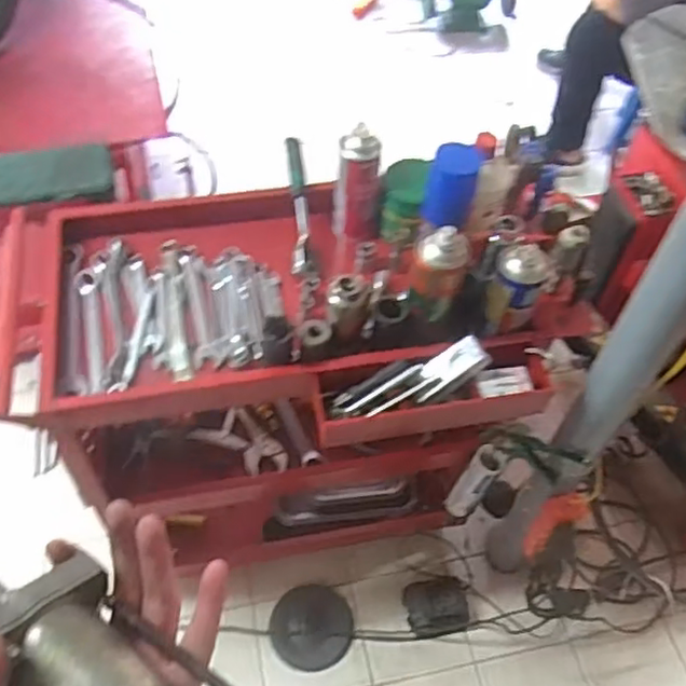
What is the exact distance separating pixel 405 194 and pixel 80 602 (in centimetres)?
78.8

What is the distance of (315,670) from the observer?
132.3 centimetres

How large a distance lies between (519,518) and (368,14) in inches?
71.20

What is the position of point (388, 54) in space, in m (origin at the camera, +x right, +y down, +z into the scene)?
(0.149, -0.938, 2.309)

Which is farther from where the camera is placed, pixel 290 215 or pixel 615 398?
pixel 290 215

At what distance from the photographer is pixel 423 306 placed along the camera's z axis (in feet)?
2.958

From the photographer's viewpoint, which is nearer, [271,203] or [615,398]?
[615,398]

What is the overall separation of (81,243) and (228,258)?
21.2 cm

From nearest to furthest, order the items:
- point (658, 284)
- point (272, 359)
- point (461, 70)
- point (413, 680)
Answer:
point (658, 284), point (272, 359), point (413, 680), point (461, 70)

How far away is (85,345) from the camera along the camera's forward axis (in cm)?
95.1

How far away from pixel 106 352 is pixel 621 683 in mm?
1089

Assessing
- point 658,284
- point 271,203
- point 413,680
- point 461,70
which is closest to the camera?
point 658,284

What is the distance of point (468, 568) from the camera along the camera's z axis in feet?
4.647

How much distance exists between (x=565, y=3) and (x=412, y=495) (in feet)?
5.584

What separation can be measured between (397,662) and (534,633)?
10.19 inches

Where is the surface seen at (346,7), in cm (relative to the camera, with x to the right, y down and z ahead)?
(1.3, -112.8, 238.4)

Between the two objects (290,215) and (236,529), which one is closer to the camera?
(290,215)

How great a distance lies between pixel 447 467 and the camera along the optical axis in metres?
1.406

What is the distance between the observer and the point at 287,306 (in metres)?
1.020

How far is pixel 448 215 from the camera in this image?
2.930 ft

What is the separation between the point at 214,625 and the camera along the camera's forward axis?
1.156 feet

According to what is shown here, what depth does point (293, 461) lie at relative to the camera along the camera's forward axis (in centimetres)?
119.5

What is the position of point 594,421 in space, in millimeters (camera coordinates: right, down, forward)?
(350, 109, 986)
